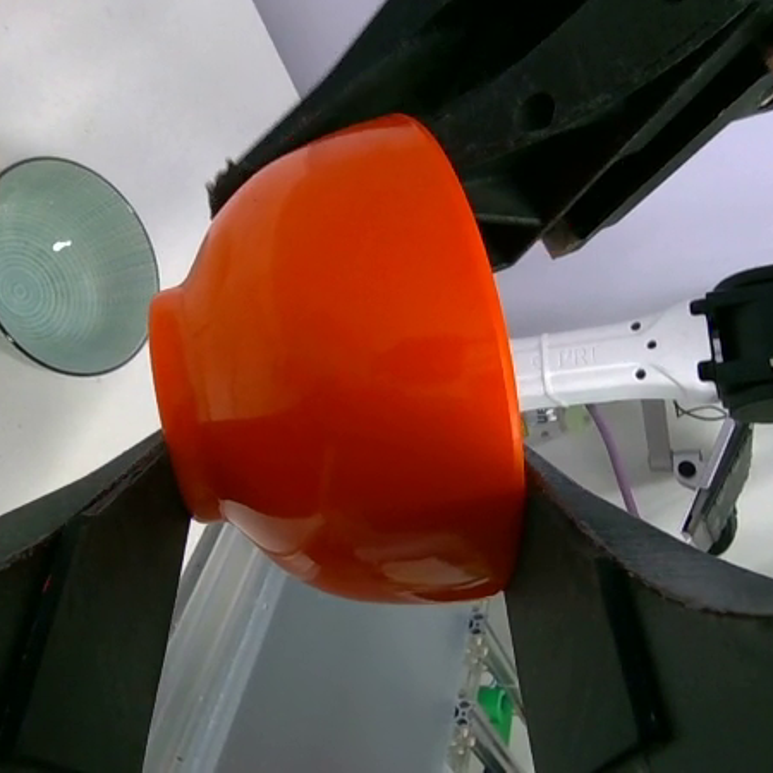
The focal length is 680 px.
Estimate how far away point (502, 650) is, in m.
0.970
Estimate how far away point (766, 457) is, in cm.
99.9
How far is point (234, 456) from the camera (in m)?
0.119
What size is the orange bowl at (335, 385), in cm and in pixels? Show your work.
Actual size: about 8.6 cm
Edges: (298, 151), (370, 600)
Size in the image = sqrt((370 - 298)^2 + (600 - 151)^2) = 455 px
